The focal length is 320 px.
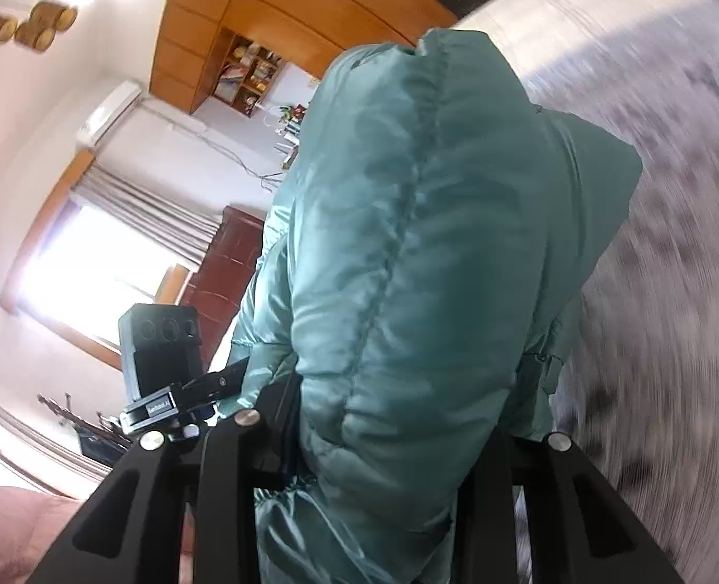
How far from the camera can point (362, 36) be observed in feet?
5.461

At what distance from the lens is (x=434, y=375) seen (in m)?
0.077

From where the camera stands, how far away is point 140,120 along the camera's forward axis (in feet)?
7.891

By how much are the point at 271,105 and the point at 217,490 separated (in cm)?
377.0

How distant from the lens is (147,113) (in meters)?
2.456

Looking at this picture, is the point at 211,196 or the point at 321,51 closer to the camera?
the point at 321,51

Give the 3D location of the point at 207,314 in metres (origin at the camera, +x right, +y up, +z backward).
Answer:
(-1.243, -0.193, -2.450)

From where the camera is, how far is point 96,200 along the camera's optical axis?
2045 mm

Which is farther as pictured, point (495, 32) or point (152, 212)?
point (152, 212)

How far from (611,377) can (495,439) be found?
17.2cm

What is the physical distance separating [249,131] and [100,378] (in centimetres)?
286.1

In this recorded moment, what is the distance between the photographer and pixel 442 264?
7.9 cm

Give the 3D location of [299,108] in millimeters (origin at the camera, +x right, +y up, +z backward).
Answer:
(-647, 1992, -3069)

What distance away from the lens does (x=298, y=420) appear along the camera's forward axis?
0.095m

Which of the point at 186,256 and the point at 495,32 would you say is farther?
the point at 186,256

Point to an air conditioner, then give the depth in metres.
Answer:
(108, 114), 2.064 metres

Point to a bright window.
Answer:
(95, 273)

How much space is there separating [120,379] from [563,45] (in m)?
3.177

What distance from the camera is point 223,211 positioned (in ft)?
8.808
